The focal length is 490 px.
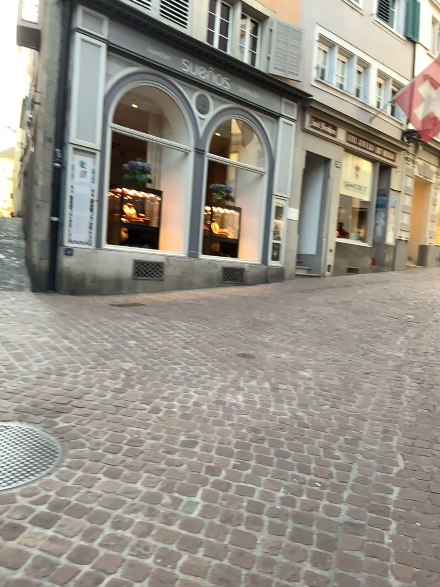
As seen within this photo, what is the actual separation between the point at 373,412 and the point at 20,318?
3459 mm

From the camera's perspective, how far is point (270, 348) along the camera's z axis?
485cm

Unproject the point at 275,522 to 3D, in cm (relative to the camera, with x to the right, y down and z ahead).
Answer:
(24, 101, 211)

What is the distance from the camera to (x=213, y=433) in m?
2.89

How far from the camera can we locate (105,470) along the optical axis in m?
2.38

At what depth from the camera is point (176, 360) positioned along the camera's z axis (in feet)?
13.7

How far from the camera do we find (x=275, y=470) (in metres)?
2.56

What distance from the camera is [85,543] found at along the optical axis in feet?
6.09

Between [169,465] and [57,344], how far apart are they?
2.13 meters

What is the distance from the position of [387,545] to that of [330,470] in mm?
599

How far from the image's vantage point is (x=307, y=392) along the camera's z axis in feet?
12.3

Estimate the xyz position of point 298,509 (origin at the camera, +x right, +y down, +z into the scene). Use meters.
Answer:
(0.36, 1.01, 2.23)

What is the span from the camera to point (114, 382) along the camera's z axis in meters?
3.50

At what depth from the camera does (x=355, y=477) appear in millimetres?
2557

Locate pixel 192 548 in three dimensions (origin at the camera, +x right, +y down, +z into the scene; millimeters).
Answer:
(-103, 1006, 1896)

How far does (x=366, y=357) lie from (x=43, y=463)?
11.1 feet

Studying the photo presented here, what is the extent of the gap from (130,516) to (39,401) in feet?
4.20
